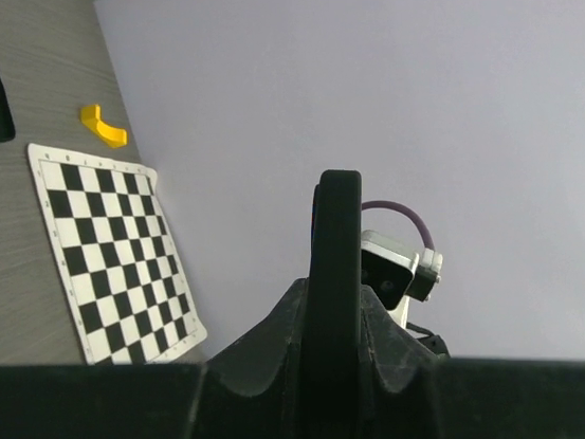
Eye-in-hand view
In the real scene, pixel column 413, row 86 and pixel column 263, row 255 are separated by 41.5 centimeters, point to point.
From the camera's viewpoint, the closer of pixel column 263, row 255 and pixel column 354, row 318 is pixel column 354, row 318.
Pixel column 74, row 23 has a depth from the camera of 76.4 centimeters.
